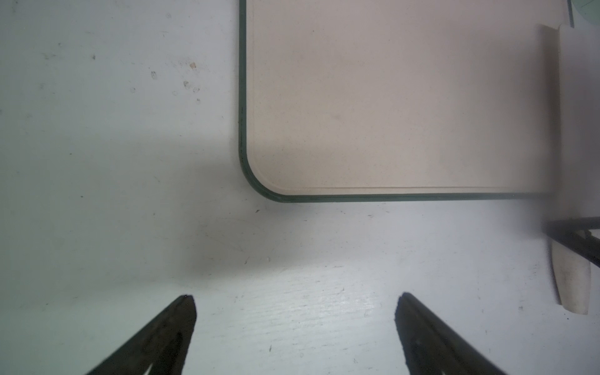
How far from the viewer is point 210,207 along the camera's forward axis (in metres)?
0.15

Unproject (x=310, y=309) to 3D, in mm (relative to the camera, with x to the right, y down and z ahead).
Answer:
(10, 90, 163)

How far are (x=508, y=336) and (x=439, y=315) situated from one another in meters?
0.09

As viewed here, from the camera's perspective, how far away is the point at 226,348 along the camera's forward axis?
147mm

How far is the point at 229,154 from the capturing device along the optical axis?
15.6cm

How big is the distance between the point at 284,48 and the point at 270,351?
219mm

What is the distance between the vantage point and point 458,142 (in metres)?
0.20

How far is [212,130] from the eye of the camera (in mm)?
155

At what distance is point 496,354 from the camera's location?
0.20 meters

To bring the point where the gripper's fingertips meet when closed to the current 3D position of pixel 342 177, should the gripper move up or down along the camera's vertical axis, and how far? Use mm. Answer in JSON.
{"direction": "up", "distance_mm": 57}

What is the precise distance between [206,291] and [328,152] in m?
0.13

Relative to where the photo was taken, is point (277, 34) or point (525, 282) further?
point (525, 282)

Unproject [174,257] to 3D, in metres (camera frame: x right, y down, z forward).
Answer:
(-0.084, 0.046, 0.144)

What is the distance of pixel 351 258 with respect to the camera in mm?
173

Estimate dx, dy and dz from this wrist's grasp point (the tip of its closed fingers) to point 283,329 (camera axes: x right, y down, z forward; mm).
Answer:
(-10, 51, 62)

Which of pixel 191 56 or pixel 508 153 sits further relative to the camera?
pixel 508 153

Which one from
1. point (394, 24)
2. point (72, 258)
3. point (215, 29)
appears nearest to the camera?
point (72, 258)

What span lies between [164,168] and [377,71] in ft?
0.63

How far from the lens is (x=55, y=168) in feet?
0.43

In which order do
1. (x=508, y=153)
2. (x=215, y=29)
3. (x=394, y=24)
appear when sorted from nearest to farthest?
(x=215, y=29) < (x=394, y=24) < (x=508, y=153)

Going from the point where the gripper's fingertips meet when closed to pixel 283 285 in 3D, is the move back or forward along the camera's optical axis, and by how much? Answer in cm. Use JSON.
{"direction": "forward", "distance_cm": 6.4}

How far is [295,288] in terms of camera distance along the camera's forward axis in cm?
16.1

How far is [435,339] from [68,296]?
197 mm

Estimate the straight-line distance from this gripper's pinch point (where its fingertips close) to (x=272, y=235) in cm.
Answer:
6.9

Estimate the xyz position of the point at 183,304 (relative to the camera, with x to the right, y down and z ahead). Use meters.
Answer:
(-0.047, 0.046, 0.086)

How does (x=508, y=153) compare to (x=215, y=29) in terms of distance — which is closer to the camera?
(x=215, y=29)

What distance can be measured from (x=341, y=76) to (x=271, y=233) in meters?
0.14
